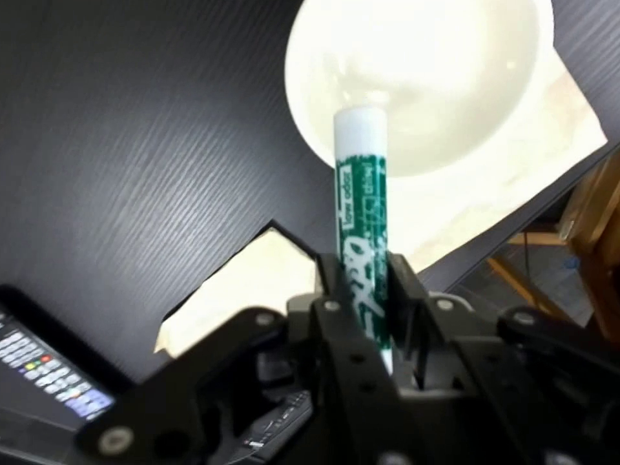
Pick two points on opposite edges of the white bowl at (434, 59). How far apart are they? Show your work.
Actual span ≈ 13.5 cm
Opposite edges: (285, 88), (541, 88)
Span in pixels = 541 − 285 = 256 px
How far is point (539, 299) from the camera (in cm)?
113.7
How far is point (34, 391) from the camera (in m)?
0.468
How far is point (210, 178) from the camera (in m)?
0.334
